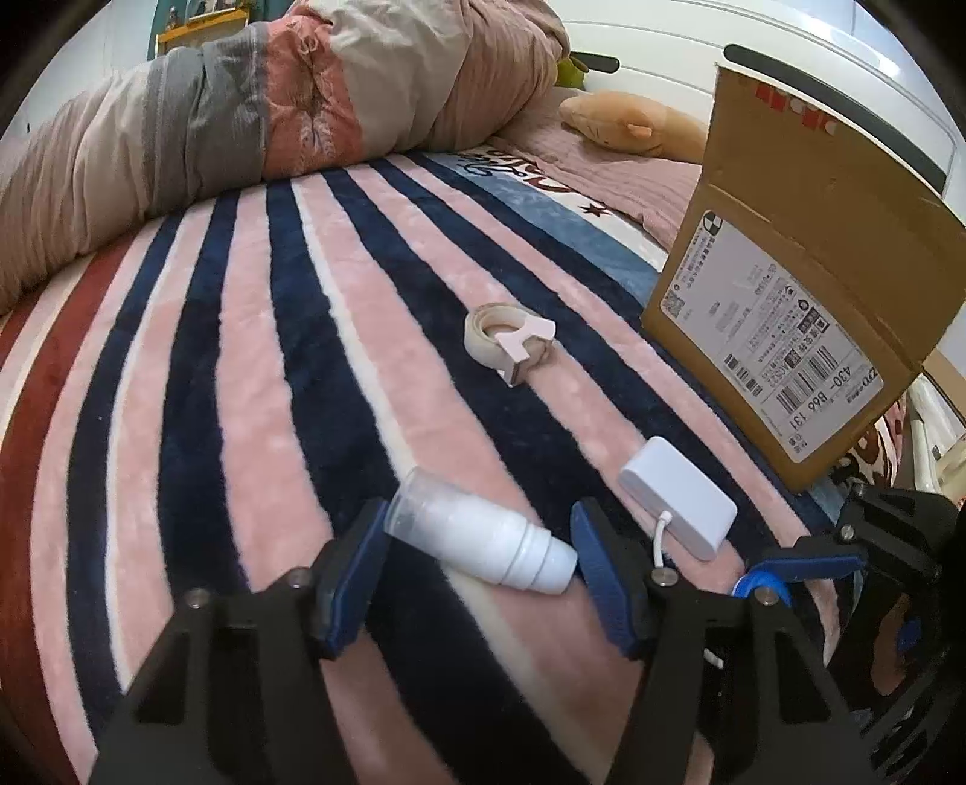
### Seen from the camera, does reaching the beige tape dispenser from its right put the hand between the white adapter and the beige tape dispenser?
Yes

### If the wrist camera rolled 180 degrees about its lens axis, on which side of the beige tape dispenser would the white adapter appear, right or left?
Left

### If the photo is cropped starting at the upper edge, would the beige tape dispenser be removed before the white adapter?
Yes

